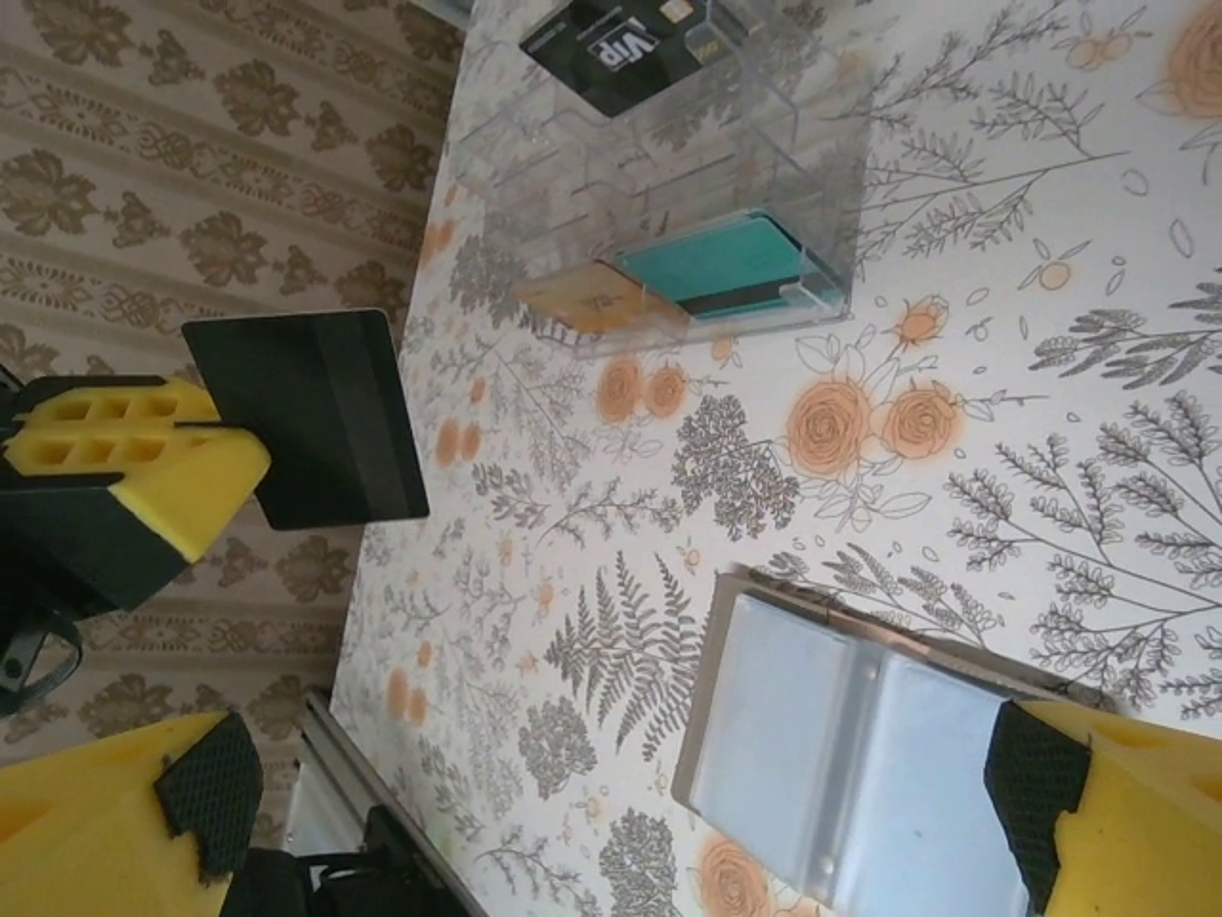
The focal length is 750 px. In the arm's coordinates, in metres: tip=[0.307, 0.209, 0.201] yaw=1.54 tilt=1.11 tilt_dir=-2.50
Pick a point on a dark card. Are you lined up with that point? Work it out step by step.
Dark card: at (317, 417)
Going straight down, the gripper lands at: (1154, 720)
Error right in the picture ≈ -0.137 m
Error up in the picture ≈ 0.088 m
Picture right, in the arm's axes = (cos(yaw), sin(yaw)) = (cos(1.54), sin(1.54)) = (0.031, 1.000)
Picture up, in the arm's axes = (-sin(yaw), cos(yaw)) = (-1.000, 0.031)
Move = error right × picture right + error up × picture up = -0.137 × (0.031, 1.000) + 0.088 × (-1.000, 0.031) = (-0.092, -0.134) m
Goal = tip + move = (0.307, 0.209) + (-0.092, -0.134) = (0.215, 0.075) m
Length of the move = √((-0.092)² + (-0.134)²) = 0.163 m
Lined up (within 0.02 m)? 0.163 ≥ 0.02, so no
